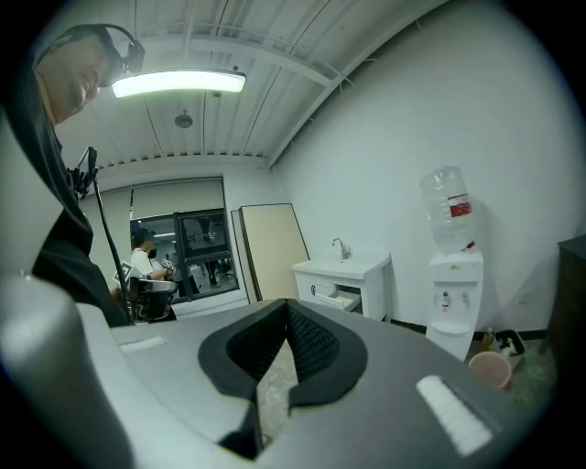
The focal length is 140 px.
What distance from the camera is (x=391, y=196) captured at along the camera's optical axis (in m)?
1.054

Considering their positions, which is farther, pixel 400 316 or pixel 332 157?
pixel 332 157

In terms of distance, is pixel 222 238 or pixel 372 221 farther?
pixel 222 238

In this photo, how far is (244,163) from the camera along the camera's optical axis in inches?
100.22

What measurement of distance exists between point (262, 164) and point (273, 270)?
216.1cm

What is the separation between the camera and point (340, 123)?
1.323 meters

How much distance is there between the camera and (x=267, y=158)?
269.1cm

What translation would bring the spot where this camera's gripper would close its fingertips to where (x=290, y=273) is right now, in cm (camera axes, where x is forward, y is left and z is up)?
(190.7, -1.6, -57.9)

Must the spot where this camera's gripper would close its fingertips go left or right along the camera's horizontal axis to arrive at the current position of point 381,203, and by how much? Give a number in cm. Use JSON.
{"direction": "right", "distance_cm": 86.8}

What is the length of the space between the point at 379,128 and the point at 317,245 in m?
1.637

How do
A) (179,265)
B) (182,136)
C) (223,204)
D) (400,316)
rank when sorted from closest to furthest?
1. (400,316)
2. (182,136)
3. (179,265)
4. (223,204)

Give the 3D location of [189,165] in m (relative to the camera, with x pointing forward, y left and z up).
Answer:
(2.047, 1.826, 1.206)

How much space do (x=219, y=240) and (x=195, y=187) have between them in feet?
3.698

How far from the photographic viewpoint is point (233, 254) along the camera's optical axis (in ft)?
7.576

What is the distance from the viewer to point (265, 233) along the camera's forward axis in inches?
81.53

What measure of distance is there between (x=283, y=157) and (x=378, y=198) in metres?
1.986

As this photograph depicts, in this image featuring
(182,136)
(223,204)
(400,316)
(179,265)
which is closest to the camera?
(400,316)

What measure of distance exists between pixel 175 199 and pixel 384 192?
3.126 metres

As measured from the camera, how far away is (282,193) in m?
2.683

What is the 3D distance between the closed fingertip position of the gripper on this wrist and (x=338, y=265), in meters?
1.350

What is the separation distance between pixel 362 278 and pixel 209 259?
2.447 meters

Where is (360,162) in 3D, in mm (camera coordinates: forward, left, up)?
(1250, -728, 713)

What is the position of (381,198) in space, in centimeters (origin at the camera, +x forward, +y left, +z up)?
(113.8, -85.8, 31.1)

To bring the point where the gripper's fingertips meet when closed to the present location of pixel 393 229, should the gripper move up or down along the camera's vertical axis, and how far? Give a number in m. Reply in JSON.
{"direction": "up", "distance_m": 0.070}

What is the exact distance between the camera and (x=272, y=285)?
1834mm

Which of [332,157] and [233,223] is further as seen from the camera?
[233,223]

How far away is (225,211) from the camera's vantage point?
7.937 feet
